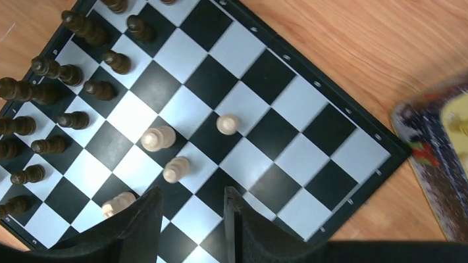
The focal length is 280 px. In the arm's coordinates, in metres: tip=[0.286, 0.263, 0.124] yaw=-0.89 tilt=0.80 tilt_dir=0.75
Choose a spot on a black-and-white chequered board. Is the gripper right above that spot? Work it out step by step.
Black-and-white chequered board: pixel (310, 156)
Going straight down, the gripper lands at: (204, 173)
Offset right in the picture ≈ 0.085 m
Offset up in the picture ≈ 0.015 m
Picture right, in the arm's axes = (cos(yaw), sin(yaw)) = (cos(-0.89), sin(-0.89)) = (0.629, -0.777)
Picture up, in the arm's axes = (-sin(yaw), cos(yaw)) = (0.777, 0.629)
Move = offset right × picture right + offset up × picture up = 0.085 × (0.629, -0.777) + 0.015 × (0.777, 0.629) = (0.065, -0.057) m
Goal = tip + move = (0.286, 0.263) + (0.065, -0.057) = (0.351, 0.206) m
Length of the move = √(0.065² + (-0.057)²) = 0.086 m
Lined up (within 0.02 m)? 0.086 ≥ 0.02, so no
